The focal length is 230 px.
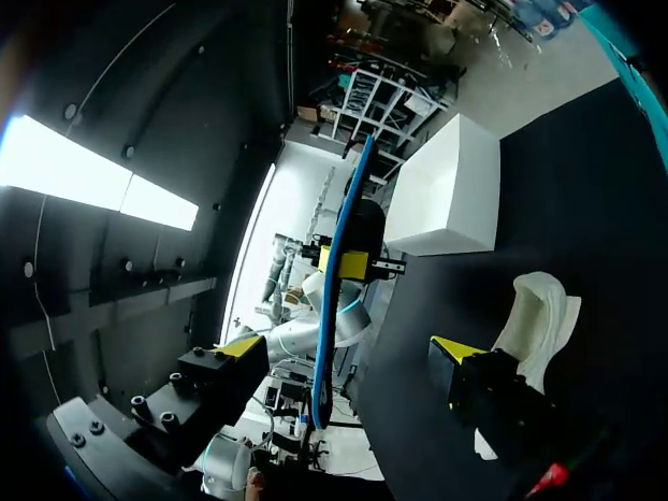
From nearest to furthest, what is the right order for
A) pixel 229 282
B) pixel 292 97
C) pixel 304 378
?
pixel 304 378 < pixel 292 97 < pixel 229 282

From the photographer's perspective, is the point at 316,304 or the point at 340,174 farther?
the point at 340,174

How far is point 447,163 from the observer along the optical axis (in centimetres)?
42.2

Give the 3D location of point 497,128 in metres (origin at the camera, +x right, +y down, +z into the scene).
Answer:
(1.402, -1.094, 1.370)

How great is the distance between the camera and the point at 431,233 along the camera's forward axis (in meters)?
0.437

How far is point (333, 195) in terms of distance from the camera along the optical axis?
4.670 m

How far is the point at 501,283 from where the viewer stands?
0.346 m

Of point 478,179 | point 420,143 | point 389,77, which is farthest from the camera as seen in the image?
point 420,143

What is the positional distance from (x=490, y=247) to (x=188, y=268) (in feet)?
15.315

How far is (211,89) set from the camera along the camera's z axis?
240.7cm

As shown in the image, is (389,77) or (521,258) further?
(389,77)

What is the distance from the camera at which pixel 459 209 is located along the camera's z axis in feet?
1.227

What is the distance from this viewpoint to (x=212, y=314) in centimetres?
455.9

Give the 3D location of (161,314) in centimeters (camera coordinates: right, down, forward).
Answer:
(-318.2, 111.9, 311.9)

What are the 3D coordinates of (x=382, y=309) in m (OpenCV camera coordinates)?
(0.201, 0.242, 0.897)

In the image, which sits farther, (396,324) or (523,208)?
(396,324)

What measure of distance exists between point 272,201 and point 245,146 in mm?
1477

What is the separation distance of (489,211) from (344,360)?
112.0 centimetres

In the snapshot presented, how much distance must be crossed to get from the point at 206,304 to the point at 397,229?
17.039 ft

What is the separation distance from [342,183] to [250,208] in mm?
2066

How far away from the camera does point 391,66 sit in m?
2.322

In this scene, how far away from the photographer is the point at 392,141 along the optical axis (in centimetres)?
445.4

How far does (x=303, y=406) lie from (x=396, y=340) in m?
1.782
